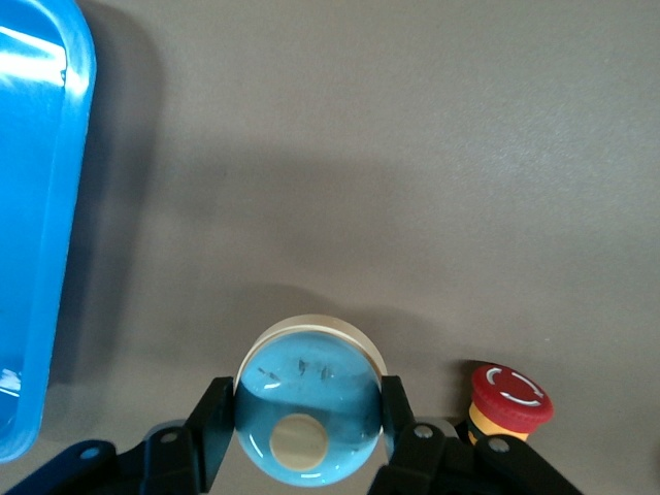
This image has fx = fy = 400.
Looking at the spot at pixel (606, 42) and the spot at pixel (123, 205), the camera sits closer to the spot at pixel (606, 42).
In this image, the depth of the spot at pixel (347, 150) is roughly twenty centimetres.
The camera sees the spot at pixel (407, 357) at a depth of twenty-two centimetres.
As the crow flies, the spot at pixel (347, 150) to the spot at pixel (123, 205) is thirteen centimetres.
As the crow flies, the spot at pixel (243, 210) to the spot at pixel (407, 357) is twelve centimetres.
Comparing the spot at pixel (129, 436) with the spot at pixel (512, 277), the nearer to the camera is the spot at pixel (512, 277).
